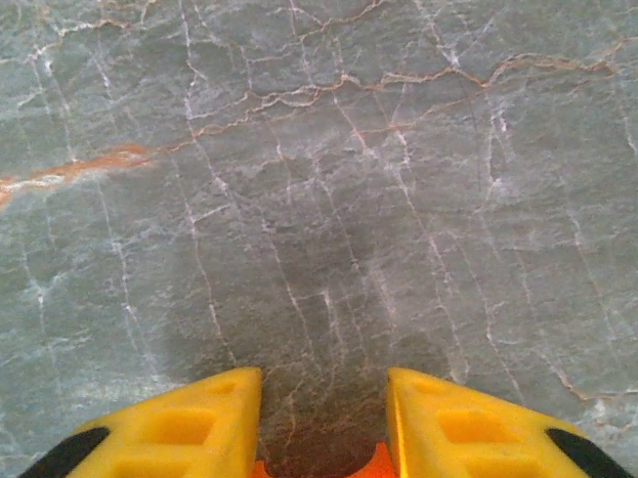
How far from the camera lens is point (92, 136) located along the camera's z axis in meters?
0.09

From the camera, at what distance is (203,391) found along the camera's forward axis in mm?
78

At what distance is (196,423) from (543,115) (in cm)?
10.0

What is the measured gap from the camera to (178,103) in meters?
0.09

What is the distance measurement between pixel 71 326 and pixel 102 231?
0.077 feet

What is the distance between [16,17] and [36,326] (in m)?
0.07

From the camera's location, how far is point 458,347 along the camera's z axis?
94 millimetres

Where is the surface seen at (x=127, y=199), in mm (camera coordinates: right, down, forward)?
(-45, -9, 94)

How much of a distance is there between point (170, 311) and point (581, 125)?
107 millimetres

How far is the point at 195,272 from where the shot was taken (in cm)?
9.4

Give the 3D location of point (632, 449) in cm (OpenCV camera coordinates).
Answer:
(7.5, 5.0, 9.4)

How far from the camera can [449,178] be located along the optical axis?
9.4 centimetres

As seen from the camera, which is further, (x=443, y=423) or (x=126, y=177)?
(x=126, y=177)

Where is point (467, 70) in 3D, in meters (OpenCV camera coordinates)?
(0.035, -0.040, 0.093)

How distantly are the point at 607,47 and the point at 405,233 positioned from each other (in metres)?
0.07

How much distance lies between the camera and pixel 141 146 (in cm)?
9.4

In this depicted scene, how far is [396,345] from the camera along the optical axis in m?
0.09

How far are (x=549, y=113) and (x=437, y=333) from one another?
0.06 m

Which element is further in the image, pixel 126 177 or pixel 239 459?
pixel 126 177

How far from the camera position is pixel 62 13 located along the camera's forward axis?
94 mm
